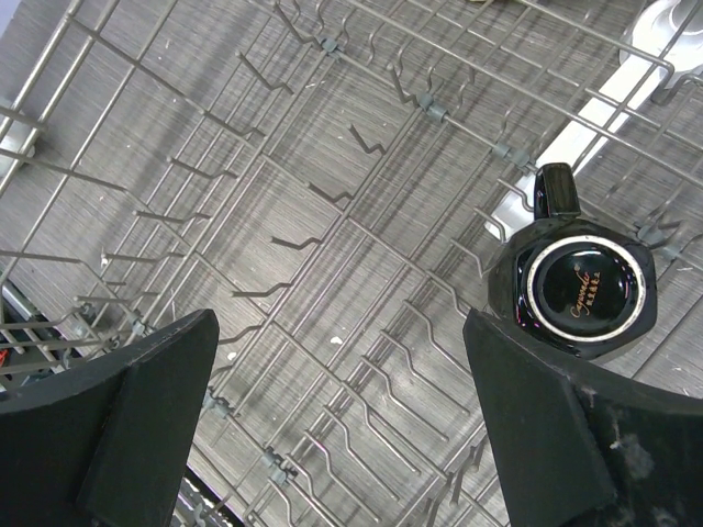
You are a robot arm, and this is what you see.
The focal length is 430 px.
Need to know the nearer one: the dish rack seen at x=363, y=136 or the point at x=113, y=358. the point at x=113, y=358
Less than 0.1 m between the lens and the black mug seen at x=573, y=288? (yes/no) no
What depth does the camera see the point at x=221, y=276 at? about 40.2 cm
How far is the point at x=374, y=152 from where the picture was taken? about 38.6 cm
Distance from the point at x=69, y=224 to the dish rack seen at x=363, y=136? about 35.1 cm
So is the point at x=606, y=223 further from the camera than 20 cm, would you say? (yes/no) yes
